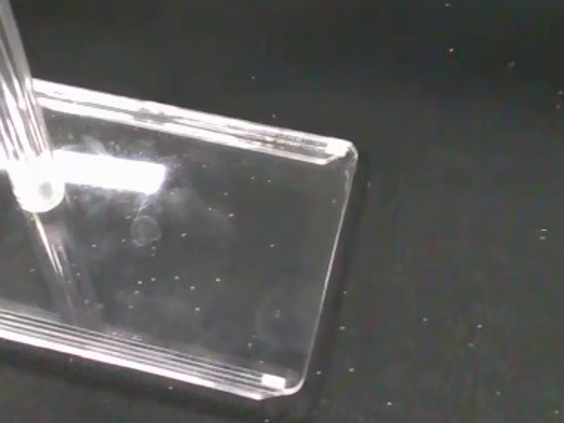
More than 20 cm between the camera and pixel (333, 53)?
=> Yep
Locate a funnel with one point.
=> The camera can't see the funnel from here.
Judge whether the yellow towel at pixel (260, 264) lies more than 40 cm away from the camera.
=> There isn't a yellow towel in this view.
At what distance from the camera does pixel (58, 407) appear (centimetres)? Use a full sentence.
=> The depth of pixel (58, 407) is 25.9 cm.
